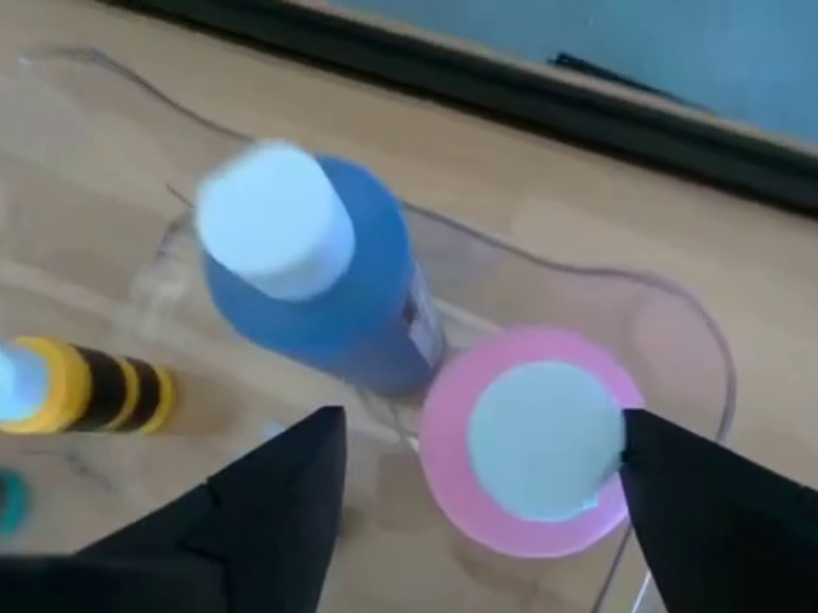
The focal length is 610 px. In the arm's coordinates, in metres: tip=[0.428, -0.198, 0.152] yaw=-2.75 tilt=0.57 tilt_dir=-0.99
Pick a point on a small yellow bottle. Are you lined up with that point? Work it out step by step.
Small yellow bottle: at (77, 386)
Where the gripper would land: (490, 433)
Gap right in the image: about -0.148 m
Gap up in the image: about 0.019 m
Image right, in the arm's axes = (cos(yaw), sin(yaw)) = (cos(-2.75), sin(-2.75)) = (-0.924, -0.382)
Image up, in the arm's axes = (-sin(yaw), cos(yaw)) = (0.382, -0.924)
Move = gap right * image right + gap up * image up = -0.148 * (-0.924, -0.382) + 0.019 * (0.382, -0.924) = (0.144, 0.039) m
Goal = tip + move = (0.428, -0.198) + (0.144, 0.039) = (0.572, -0.159) m
Length of the move = sqrt(0.144^2 + 0.039^2) = 0.149 m
Lined up (within 0.02 m)? 0.149 >= 0.02, so no
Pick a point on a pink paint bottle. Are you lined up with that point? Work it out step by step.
Pink paint bottle: at (543, 446)
Where the gripper would land: (490, 433)
Gap right in the image: about 0.009 m
Gap up in the image: about -0.003 m
Image right, in the arm's axes = (cos(yaw), sin(yaw)) = (cos(-2.75), sin(-2.75)) = (-0.924, -0.382)
Image up, in the arm's axes = (-sin(yaw), cos(yaw)) = (0.382, -0.924)
Move = gap right * image right + gap up * image up = 0.009 * (-0.924, -0.382) + (-0.003) * (0.382, -0.924) = (-0.009, -0.001) m
Goal = tip + move = (0.428, -0.198) + (-0.009, -0.001) = (0.419, -0.199) m
Length of the move = sqrt((-0.009)^2 + (-0.001)^2) = 0.009 m
Lined up (within 0.02 m)? 0.009 < 0.02, so yes
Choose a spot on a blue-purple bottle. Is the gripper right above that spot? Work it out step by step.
Blue-purple bottle: at (328, 280)
Where the gripper would land: (490, 433)
Gap right in the image: about -0.034 m
Gap up in the image: about 0.033 m
Image right, in the arm's axes = (cos(yaw), sin(yaw)) = (cos(-2.75), sin(-2.75)) = (-0.924, -0.382)
Image up, in the arm's axes = (-sin(yaw), cos(yaw)) = (0.382, -0.924)
Move = gap right * image right + gap up * image up = -0.034 * (-0.924, -0.382) + 0.033 * (0.382, -0.924) = (0.044, -0.018) m
Goal = tip + move = (0.428, -0.198) + (0.044, -0.018) = (0.472, -0.216) m
Length of the move = sqrt(0.044^2 + (-0.018)^2) = 0.048 m
Lined up (within 0.02 m)? 0.048 >= 0.02, so no
